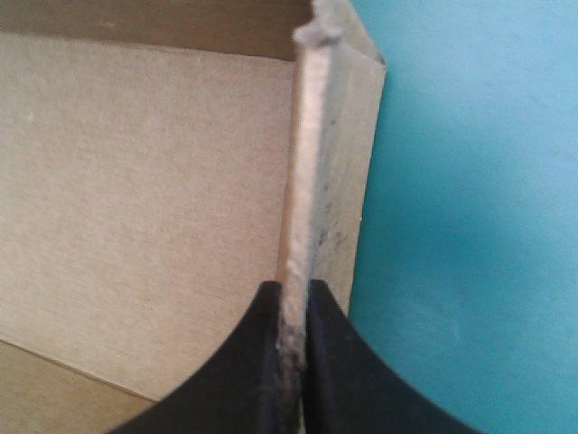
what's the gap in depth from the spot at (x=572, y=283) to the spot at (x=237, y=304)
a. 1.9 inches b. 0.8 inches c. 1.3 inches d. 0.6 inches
a
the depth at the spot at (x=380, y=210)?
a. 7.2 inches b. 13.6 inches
a
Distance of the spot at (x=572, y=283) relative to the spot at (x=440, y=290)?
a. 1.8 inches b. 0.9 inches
a
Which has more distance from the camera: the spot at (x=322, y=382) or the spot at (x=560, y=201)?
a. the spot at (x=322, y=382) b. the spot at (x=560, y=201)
b
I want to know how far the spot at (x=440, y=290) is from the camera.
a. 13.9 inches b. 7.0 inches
b
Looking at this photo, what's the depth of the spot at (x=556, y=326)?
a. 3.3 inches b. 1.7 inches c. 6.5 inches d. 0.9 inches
c
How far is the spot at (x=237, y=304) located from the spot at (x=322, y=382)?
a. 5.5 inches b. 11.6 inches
a
